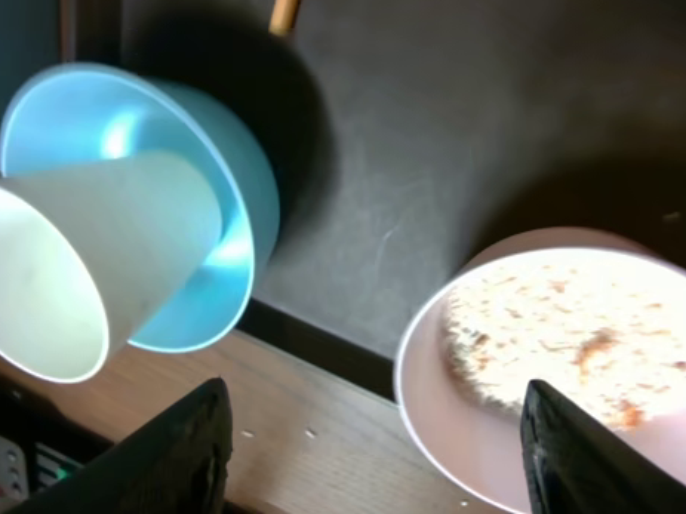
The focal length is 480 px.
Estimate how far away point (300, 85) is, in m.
0.197
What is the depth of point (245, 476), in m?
0.319
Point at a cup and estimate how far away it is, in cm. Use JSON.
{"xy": [67, 246], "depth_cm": 14.9}
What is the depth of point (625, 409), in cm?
19.9
